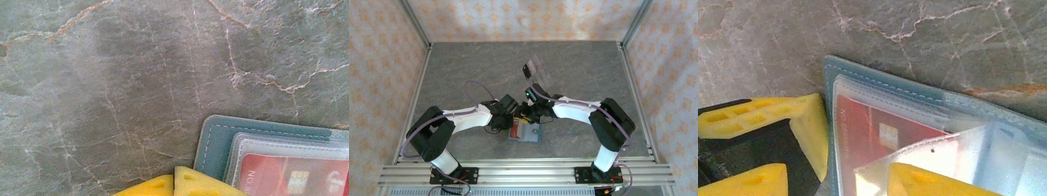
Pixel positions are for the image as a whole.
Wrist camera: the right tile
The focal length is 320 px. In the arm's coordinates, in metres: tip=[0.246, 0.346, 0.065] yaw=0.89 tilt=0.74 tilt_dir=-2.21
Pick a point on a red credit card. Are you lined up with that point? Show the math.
Red credit card: pixel (889, 130)
Where the gripper would land if lowered vertically: (905, 118)
Gap right in the picture ≈ -0.006 m
Gap up in the picture ≈ -0.009 m
Picture right, in the arm's axes = (cos(yaw), sin(yaw)) = (cos(0.89), sin(0.89)) = (0.629, 0.777)
Picture up, in the arm's axes = (-sin(yaw), cos(yaw)) = (-0.777, 0.629)
Move = gap right × picture right + gap up × picture up = -0.006 × (0.629, 0.777) + (-0.009) × (-0.777, 0.629) = (0.003, -0.010) m
New position = tip + move = (0.246, 0.346) + (0.003, -0.010) = (0.249, 0.336) m
Length of the move = √(0.003² + (-0.010)²) = 0.010 m
Lined up (within 0.02 m)? 0.010 < 0.02, so yes
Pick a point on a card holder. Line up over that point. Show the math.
Card holder: pixel (897, 79)
Where the gripper would land if lowered vertically: (905, 118)
Gap right in the picture ≈ -0.009 m
Gap up in the picture ≈ 0.011 m
Picture right, in the arm's axes = (cos(yaw), sin(yaw)) = (cos(0.89), sin(0.89)) = (0.629, 0.777)
Picture up, in the arm's axes = (-sin(yaw), cos(yaw)) = (-0.777, 0.629)
Move = gap right × picture right + gap up × picture up = -0.009 × (0.629, 0.777) + 0.011 × (-0.777, 0.629) = (-0.014, 0.000) m
New position = tip + move = (0.246, 0.346) + (-0.014, 0.000) = (0.232, 0.346) m
Length of the move = √((-0.014)² + 0.000²) = 0.014 m
Lined up to begin with (within 0.02 m)? 0.014 < 0.02, so yes
